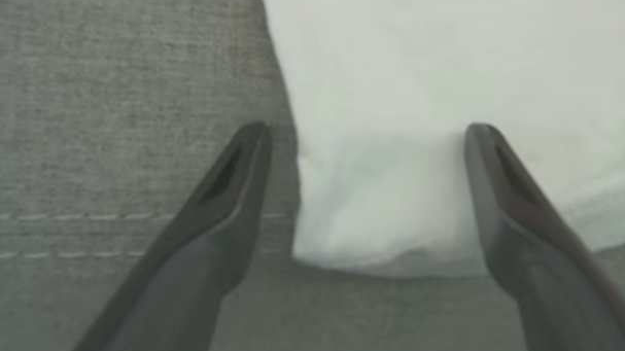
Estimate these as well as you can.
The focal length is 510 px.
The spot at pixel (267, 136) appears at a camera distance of 10 centimetres.
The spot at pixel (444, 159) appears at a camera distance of 11 centimetres.
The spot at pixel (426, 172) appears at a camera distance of 11 centimetres.
